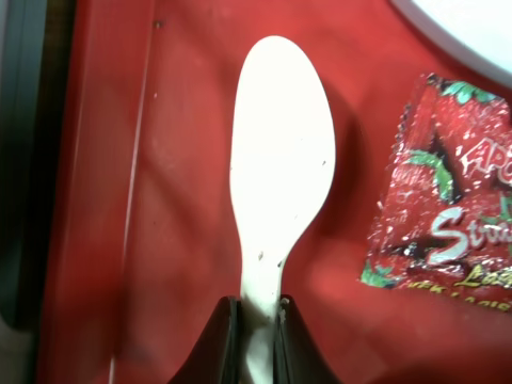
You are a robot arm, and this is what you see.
**Question:** Are my fingertips within 100 millimeters of the white spoon at <283, 134>? True or false?
**Answer:** True

**Question:** How far should I advance the hand so its fingertips are level with the red tray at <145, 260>? Give it in millimeters. No need to be exact. Digits only.
**Answer:** 14

**Question:** How much should the claw move across and up or down to aim at the red wrapper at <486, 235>? Give it in millimeters. No need to be exact. Digits only. Use signs: + is left and up.
**Answer:** [-57, 25]

**Question:** From the wrist camera, does the red tray show up left or right of the gripper?
**Answer:** left

